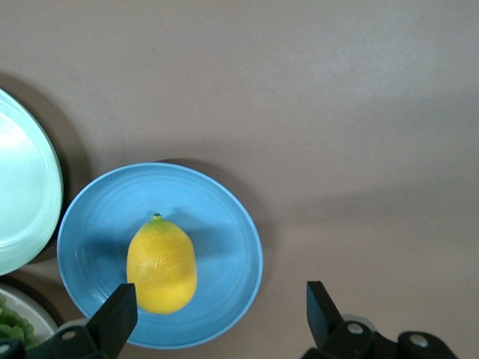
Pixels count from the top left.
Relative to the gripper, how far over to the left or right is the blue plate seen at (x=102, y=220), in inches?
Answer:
4.8 in left.
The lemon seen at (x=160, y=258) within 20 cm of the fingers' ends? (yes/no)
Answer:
Yes.
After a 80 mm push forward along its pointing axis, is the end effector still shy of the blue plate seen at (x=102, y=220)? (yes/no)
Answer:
Yes.
